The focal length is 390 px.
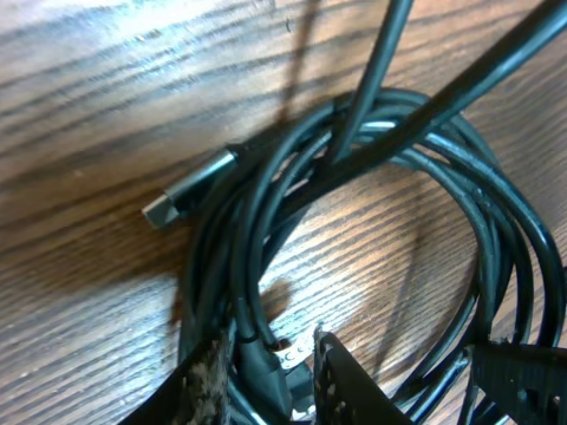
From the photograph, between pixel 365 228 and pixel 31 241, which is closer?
pixel 31 241

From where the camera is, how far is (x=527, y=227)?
12.5cm

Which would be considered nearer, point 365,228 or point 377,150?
point 377,150

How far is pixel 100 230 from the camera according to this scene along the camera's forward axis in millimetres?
104

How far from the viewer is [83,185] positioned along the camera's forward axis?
100 millimetres

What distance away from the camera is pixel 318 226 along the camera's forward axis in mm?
128

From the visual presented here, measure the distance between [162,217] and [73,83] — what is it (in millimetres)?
41

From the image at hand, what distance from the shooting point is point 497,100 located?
0.14 m

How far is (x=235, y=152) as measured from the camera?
11.0 centimetres

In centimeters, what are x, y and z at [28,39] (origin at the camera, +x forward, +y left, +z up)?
(8.9, 6.0, 4.1)

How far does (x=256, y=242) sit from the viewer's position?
10.4 centimetres

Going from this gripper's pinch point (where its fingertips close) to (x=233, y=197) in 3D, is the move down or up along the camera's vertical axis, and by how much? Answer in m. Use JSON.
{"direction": "up", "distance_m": 0.038}

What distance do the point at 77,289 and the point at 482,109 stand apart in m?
0.15

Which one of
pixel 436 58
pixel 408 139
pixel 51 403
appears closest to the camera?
pixel 408 139

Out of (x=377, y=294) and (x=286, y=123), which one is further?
(x=377, y=294)

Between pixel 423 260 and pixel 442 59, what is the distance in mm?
72

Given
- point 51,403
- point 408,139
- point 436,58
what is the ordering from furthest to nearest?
point 436,58 → point 51,403 → point 408,139

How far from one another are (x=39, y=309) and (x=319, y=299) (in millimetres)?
85

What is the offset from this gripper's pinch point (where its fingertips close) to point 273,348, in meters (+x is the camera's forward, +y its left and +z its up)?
(0.018, 0.001, -0.006)

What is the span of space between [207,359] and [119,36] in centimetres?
8.1

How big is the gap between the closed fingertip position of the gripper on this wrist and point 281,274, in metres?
0.03

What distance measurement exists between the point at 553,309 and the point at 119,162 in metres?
0.14

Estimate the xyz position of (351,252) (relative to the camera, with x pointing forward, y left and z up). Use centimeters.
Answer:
(13.5, -2.4, -1.4)

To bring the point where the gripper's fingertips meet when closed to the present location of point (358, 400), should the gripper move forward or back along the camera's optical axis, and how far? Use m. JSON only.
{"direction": "back", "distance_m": 0.034}

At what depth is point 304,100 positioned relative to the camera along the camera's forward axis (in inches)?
4.59

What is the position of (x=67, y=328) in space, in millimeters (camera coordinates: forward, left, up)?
(106, 61, -33)

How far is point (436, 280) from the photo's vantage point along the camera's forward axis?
0.499 feet
